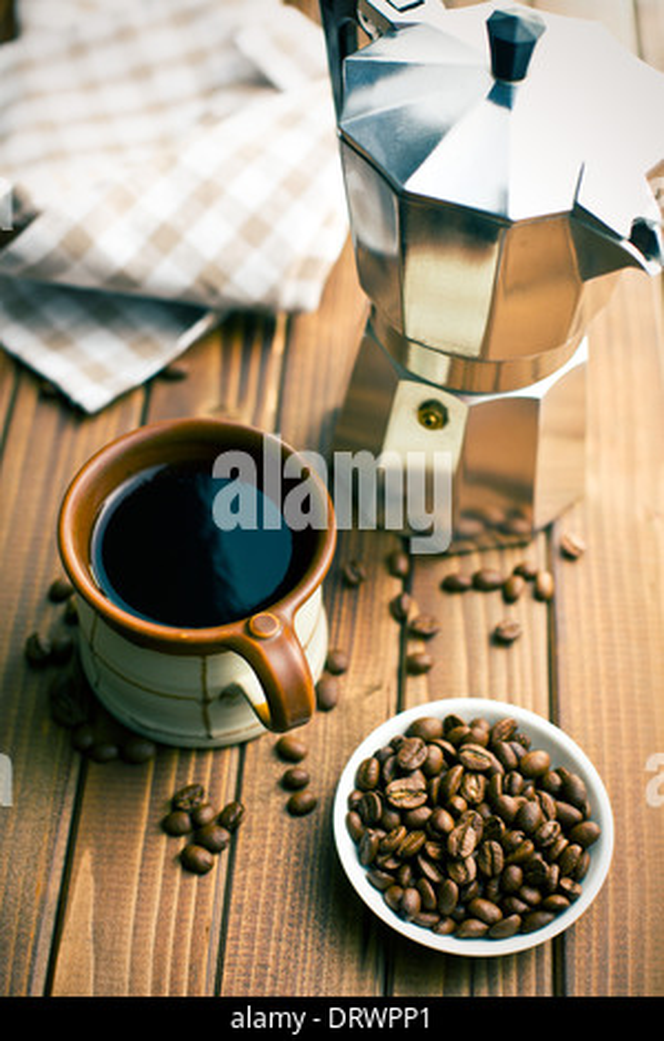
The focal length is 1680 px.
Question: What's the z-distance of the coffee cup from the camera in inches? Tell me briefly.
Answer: About 23.3 inches from the camera.

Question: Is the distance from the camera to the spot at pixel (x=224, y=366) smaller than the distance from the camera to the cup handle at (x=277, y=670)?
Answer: no

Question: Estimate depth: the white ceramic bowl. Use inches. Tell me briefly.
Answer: Its depth is about 23.9 inches.

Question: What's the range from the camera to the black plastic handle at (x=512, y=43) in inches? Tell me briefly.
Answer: I'd estimate 20.8 inches.

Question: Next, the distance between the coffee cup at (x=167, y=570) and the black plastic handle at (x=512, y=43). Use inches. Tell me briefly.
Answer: My estimate is 8.4 inches.

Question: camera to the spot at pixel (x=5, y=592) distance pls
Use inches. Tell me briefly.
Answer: Roughly 25.9 inches.

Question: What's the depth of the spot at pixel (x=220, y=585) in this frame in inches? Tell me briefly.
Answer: That's 23.2 inches.

